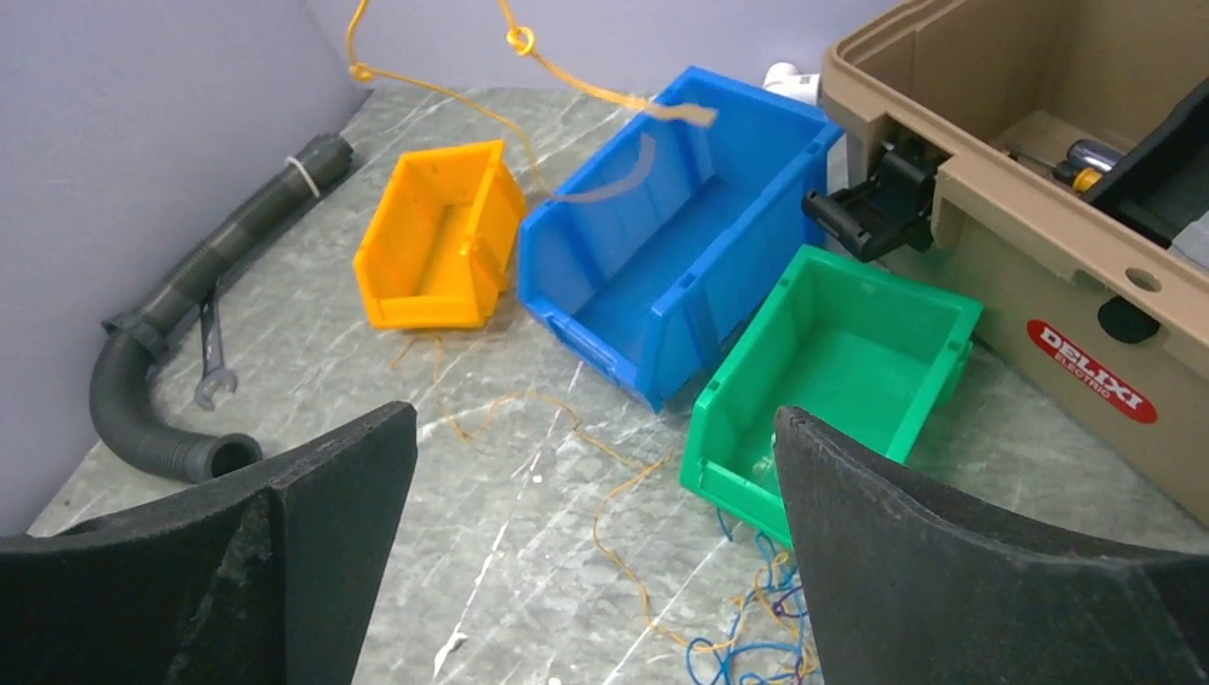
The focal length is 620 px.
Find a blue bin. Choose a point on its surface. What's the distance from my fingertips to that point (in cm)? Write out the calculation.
Where the fingertips would meet: pixel (591, 417), depth ≈ 14.9 cm
Blue bin: pixel (652, 264), depth ≈ 55.9 cm
Ahead = object depth − fingertip depth = 55.9 − 14.9 = 41.0 cm
Right of the fingertips ≈ 3.9 cm
Down from the fingertips ≈ -8.6 cm
Distance = √(ahead² + right² + down²) = √(41.0² + 3.9² + (-8.6)²) = 42.1 cm
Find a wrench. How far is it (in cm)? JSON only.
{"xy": [215, 374], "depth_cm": 65.7}
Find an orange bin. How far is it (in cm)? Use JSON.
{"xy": [434, 253], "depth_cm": 65.2}
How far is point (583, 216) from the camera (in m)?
0.504
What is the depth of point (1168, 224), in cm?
38.1
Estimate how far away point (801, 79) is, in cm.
58.6
